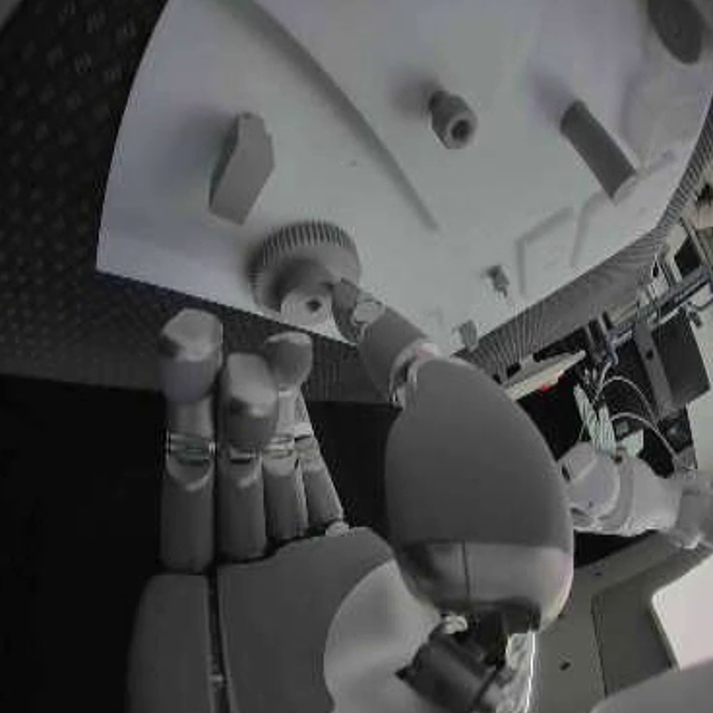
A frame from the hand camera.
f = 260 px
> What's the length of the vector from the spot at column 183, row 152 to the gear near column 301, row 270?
6.7cm
